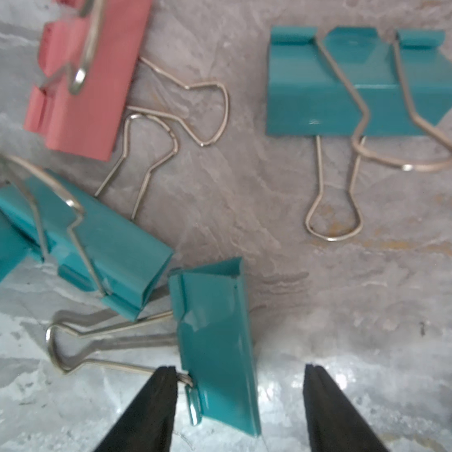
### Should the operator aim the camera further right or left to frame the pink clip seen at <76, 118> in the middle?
left

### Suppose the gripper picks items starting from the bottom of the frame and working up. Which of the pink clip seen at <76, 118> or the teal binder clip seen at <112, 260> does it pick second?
the pink clip

